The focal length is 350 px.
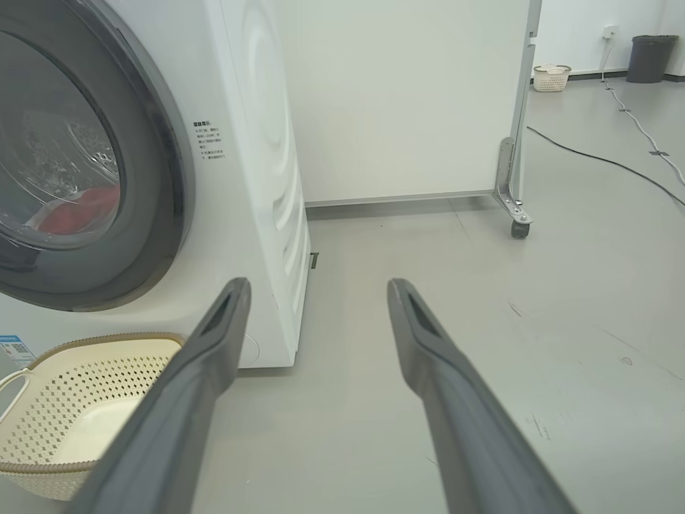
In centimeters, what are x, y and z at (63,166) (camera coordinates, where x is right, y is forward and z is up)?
(-44.0, 51.7, 14.5)

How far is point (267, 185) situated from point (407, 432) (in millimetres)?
438

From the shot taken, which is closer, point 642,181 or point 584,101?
point 642,181

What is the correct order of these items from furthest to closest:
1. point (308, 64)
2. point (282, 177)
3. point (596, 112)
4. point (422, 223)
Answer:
point (596, 112), point (422, 223), point (308, 64), point (282, 177)

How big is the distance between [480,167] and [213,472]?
1017 mm

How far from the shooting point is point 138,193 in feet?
1.38

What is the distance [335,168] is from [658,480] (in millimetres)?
924

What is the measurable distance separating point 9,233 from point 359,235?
2.752 ft

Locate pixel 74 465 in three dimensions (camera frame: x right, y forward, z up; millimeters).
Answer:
(-333, 382, -259)

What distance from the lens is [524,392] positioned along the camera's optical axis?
603 mm

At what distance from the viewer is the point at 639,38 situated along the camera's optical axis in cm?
243.5

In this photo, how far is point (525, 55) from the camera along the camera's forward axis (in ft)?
3.06

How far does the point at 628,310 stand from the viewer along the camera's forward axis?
2.477 feet

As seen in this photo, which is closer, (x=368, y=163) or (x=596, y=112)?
(x=368, y=163)

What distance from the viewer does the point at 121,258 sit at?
1.508 feet

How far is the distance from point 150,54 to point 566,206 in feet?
3.94

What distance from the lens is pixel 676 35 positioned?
2.48 m

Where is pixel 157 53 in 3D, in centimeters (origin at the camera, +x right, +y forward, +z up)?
(-19.8, 36.9, 21.7)

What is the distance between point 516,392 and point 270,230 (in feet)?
1.59

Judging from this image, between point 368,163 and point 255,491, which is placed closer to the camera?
point 255,491

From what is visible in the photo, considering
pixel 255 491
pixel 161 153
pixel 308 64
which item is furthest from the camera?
pixel 308 64

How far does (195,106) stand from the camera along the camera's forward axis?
0.40 meters

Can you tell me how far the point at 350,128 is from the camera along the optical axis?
100.2cm
